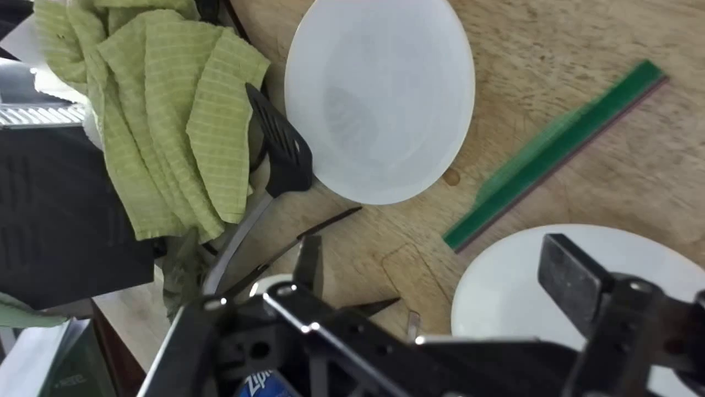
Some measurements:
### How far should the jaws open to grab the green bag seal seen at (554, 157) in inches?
roughly 1.0in

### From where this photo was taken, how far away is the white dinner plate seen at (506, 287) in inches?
Estimated at 10.9in.

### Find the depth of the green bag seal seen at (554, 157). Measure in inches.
I'd say 9.9in.

